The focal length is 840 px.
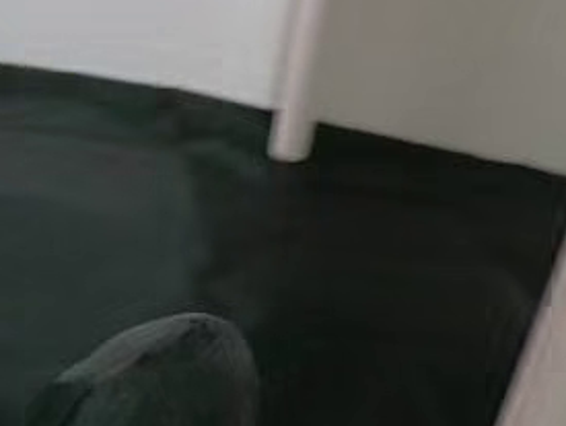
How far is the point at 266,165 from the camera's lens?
557 millimetres

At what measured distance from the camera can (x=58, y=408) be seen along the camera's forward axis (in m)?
0.075

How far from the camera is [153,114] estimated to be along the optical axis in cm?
58.6

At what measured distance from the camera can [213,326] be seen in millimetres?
93

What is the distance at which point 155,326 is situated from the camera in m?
0.091

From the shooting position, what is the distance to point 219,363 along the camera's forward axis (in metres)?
0.092

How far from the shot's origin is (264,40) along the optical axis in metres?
0.645

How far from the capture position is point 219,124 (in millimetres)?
598

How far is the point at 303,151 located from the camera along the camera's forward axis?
590mm
